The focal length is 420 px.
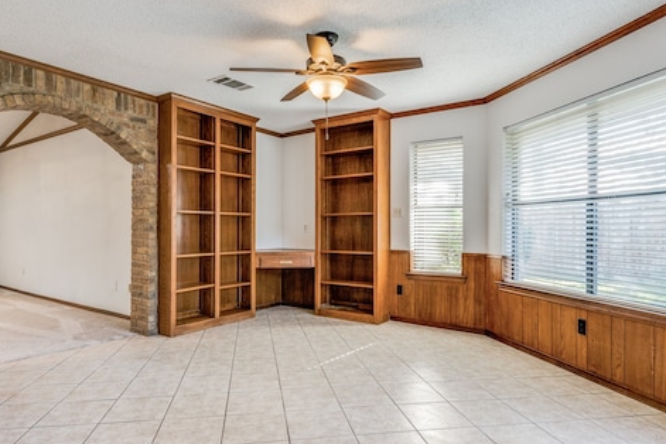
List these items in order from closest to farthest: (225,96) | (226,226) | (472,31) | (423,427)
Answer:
(423,427), (472,31), (225,96), (226,226)

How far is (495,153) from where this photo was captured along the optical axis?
455 centimetres

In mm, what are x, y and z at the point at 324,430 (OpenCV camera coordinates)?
(-49, 1260, 2538)

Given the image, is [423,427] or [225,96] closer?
[423,427]

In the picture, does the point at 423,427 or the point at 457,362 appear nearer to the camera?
the point at 423,427

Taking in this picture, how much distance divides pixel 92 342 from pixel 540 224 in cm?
466

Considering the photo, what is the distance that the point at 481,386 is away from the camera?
321 cm

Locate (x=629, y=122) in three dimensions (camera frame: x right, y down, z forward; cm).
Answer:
(218, -73, 302)

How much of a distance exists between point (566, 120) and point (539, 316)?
1.78 m

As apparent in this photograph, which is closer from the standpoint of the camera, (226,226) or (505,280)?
(505,280)

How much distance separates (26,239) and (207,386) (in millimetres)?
5896

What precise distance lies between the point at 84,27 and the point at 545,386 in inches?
172

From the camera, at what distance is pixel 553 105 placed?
12.1 ft

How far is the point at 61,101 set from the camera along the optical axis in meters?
3.84

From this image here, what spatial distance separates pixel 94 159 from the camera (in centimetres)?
577

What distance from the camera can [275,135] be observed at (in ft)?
20.9

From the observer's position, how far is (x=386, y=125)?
5.34m

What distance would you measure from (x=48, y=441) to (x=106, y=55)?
2900mm

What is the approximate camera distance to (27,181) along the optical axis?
23.5 feet

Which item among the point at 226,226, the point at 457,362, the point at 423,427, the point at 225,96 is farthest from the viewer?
the point at 226,226

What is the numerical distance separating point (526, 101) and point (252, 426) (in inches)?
147

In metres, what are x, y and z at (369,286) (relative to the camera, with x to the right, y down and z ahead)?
(0.47, 0.81, 5.24)

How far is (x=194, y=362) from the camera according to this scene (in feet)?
12.3
